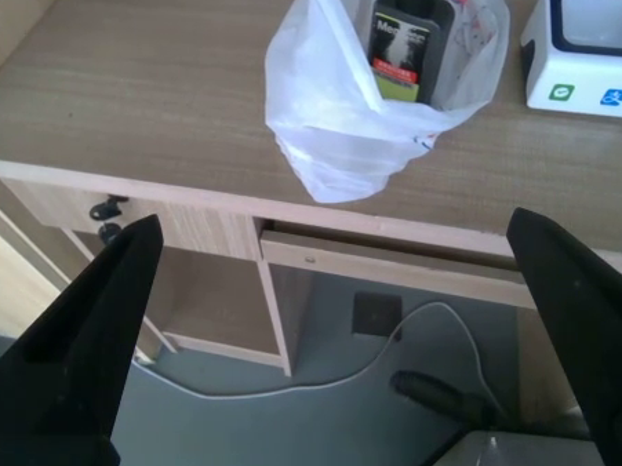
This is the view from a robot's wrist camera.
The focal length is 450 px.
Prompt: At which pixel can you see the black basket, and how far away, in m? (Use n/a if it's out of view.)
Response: n/a

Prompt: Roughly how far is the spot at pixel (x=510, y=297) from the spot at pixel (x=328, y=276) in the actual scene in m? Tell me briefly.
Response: Roughly 0.649 meters.

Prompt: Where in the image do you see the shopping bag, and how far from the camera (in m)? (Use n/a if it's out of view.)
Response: (x=374, y=115), 0.298 meters

